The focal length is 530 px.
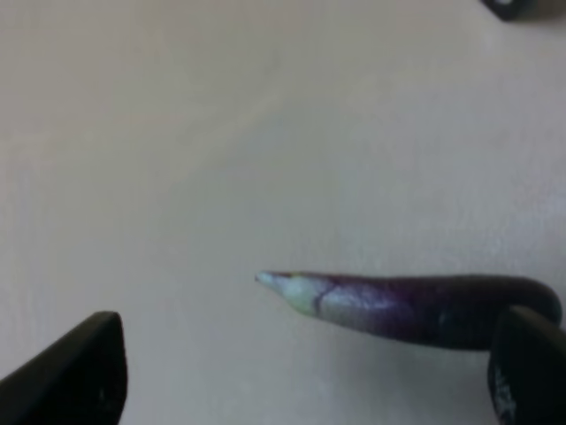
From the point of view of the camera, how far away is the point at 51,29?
0.989 feet

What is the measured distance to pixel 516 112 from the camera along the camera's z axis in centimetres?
29.1

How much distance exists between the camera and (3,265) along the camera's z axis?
0.283 metres

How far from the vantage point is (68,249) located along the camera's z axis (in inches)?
11.20

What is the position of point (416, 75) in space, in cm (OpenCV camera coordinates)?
(7.0, -7.6, 29.5)

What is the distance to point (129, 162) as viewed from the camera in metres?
0.291

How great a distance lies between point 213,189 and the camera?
28.9 cm

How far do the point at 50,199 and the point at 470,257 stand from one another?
224mm

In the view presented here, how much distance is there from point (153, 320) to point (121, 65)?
0.140 m

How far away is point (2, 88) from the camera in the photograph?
11.70 inches

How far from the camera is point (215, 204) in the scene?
28.8 cm

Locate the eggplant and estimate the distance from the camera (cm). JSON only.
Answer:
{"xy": [407, 306], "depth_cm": 27.5}

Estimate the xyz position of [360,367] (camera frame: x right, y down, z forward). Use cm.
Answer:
(3.7, 7.8, 27.5)

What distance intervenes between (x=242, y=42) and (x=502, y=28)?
0.143 metres

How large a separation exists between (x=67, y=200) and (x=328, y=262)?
0.143 metres
